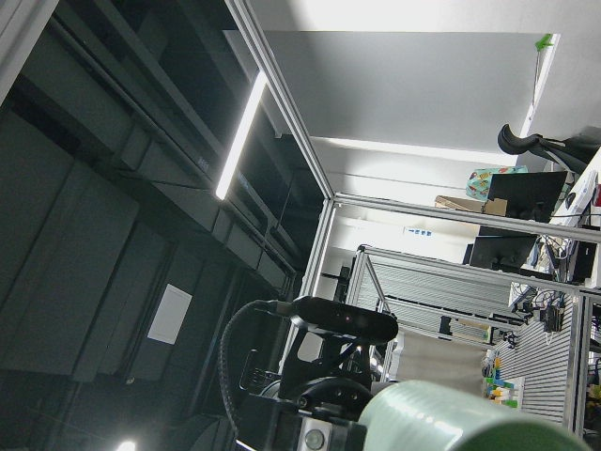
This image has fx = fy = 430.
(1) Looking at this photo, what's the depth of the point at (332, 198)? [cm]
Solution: Somewhere near 153.5 cm.
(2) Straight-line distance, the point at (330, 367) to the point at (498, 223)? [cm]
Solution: Looks like 115.0 cm.
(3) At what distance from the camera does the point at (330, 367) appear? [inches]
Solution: Its depth is about 15.2 in.
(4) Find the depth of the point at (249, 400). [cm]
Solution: 28.2 cm or so.
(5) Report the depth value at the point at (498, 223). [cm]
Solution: 136.1 cm or so.
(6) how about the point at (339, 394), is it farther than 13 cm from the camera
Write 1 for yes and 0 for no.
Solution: 1
